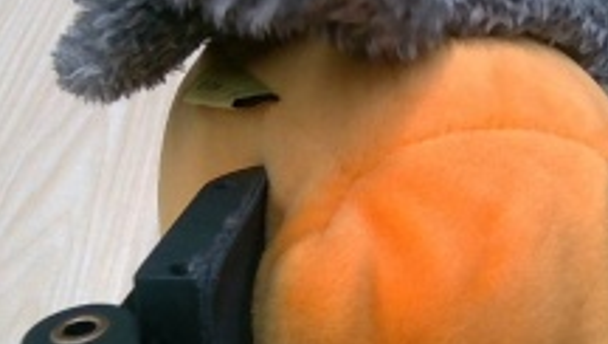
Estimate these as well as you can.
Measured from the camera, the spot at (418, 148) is 8.3 cm away.
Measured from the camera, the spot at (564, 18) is 10.0 cm away.
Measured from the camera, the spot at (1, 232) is 26.2 cm away.
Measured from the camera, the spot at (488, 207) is 8.0 cm away.
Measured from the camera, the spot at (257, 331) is 8.4 cm away.
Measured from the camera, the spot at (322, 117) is 8.8 cm away.
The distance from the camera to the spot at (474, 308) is 7.6 cm.
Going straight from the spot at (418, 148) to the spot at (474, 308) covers 2.3 cm.
